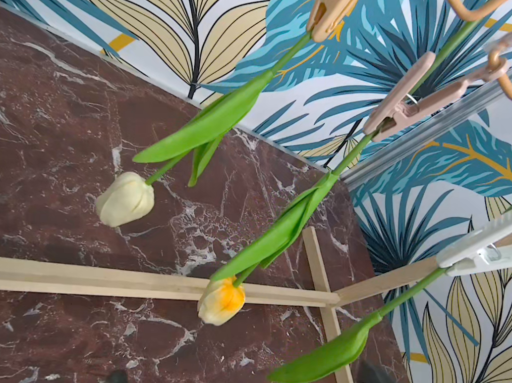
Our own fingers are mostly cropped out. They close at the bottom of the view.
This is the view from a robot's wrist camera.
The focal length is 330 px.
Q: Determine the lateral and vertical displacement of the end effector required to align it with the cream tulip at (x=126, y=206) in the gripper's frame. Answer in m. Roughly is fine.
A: left by 0.09 and down by 0.04
